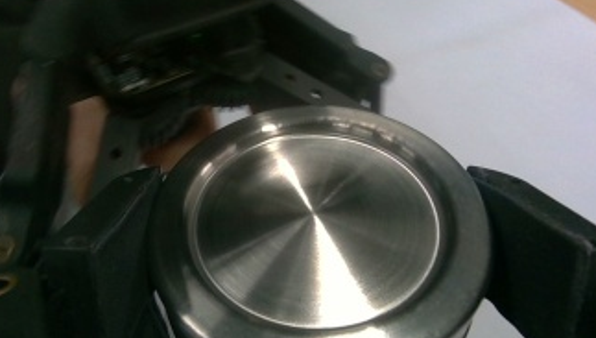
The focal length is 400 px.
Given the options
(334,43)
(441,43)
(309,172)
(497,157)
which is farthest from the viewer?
(441,43)

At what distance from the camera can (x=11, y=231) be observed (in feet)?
0.295

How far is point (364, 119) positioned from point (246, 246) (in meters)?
0.041

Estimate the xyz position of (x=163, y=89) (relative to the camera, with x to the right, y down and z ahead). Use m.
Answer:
(-0.047, -0.028, 0.138)

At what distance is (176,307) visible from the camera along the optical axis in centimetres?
6.8

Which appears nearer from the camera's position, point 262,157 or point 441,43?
point 262,157

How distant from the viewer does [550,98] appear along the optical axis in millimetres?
340

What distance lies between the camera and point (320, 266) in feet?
0.241

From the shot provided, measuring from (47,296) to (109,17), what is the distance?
0.298 feet

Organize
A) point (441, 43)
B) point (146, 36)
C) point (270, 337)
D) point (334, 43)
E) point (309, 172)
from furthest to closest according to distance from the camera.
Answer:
point (441, 43), point (334, 43), point (146, 36), point (309, 172), point (270, 337)

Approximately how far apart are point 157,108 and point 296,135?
0.234ft

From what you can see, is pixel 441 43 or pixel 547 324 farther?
pixel 441 43

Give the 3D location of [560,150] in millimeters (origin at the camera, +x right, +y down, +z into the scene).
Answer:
(191, -14, 303)

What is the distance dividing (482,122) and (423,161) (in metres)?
0.266

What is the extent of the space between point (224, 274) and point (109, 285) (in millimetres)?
19

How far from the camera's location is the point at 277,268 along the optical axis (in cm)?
7.3

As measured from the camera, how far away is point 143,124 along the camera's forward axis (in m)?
0.138

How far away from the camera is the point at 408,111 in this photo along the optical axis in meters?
0.336

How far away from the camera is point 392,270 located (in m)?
0.073

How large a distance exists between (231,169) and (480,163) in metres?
0.256

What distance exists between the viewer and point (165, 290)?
0.231 feet

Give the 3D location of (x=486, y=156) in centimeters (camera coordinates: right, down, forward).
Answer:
(13.8, -1.0, 30.2)

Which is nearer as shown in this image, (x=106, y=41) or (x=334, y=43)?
(x=106, y=41)
